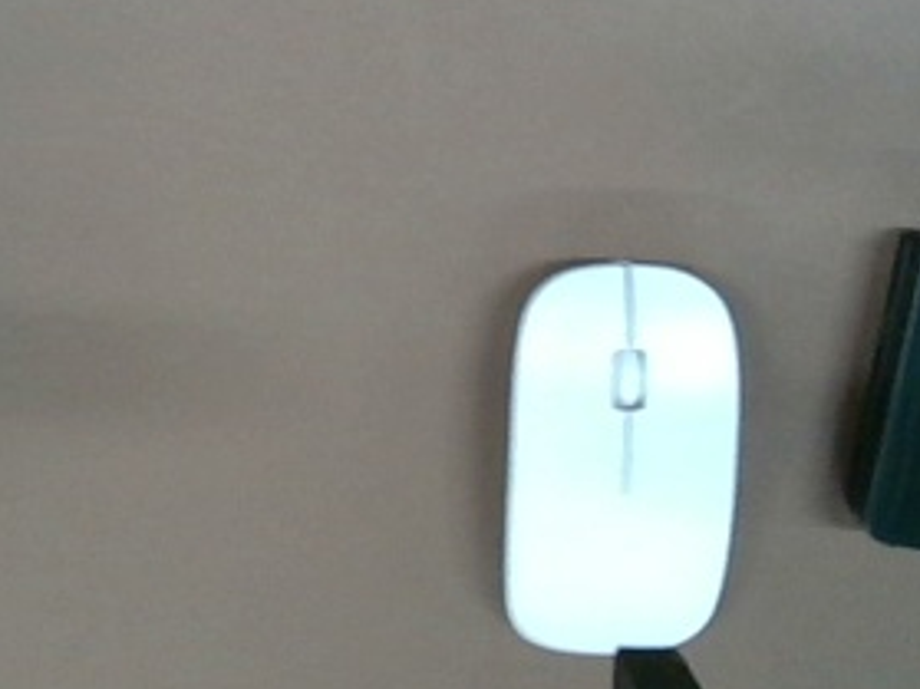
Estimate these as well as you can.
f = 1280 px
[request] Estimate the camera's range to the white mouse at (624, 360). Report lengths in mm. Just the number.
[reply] 318
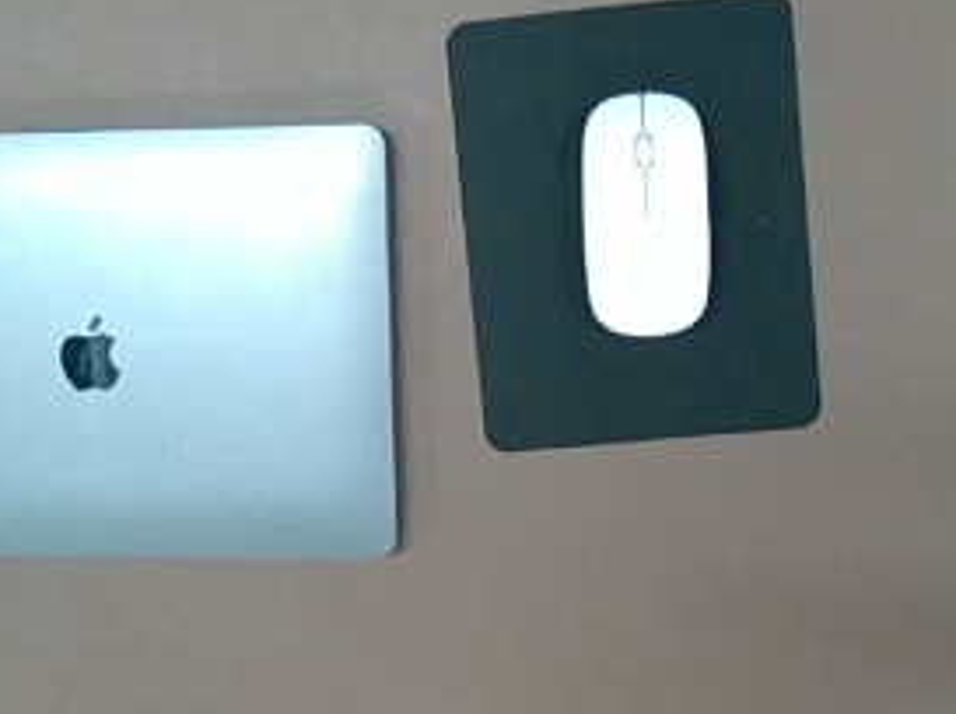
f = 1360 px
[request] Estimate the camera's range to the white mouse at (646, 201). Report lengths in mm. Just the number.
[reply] 636
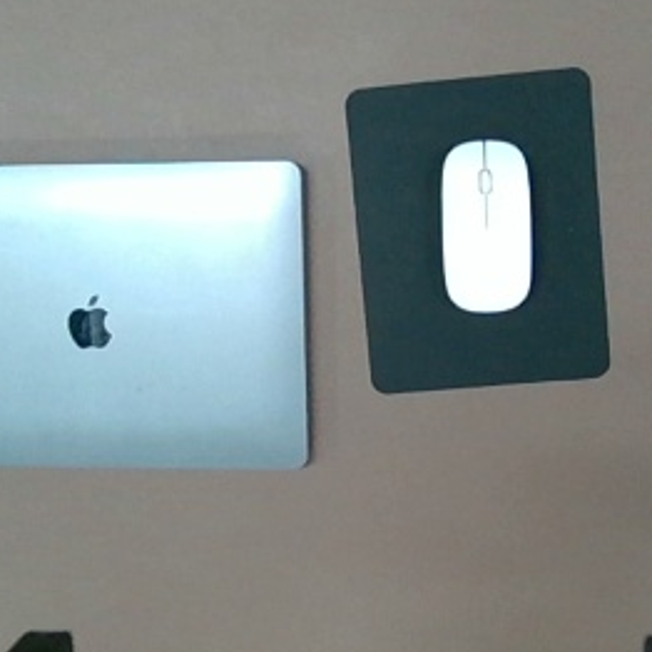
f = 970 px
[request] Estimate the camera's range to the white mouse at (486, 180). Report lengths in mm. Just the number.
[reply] 634
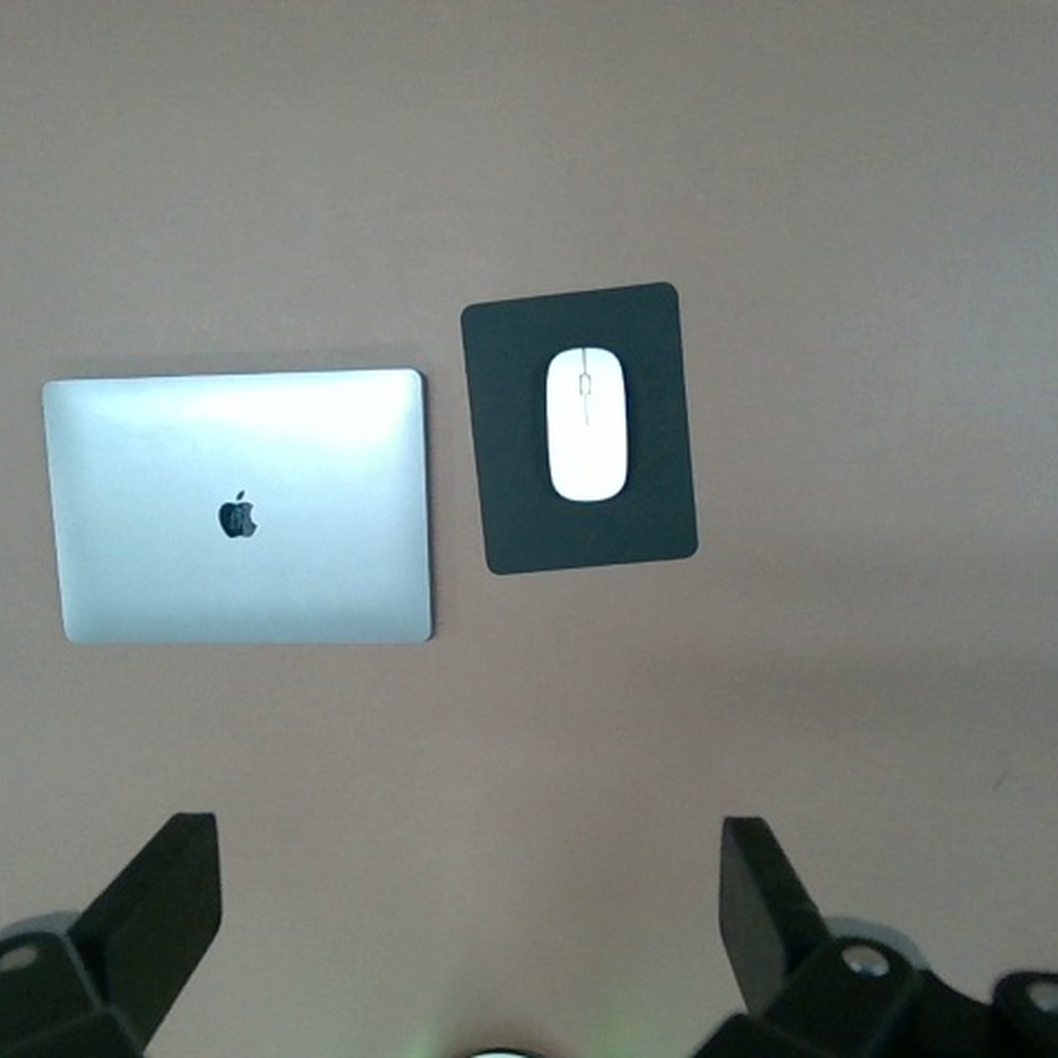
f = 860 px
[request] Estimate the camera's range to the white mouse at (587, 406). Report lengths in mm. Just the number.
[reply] 634
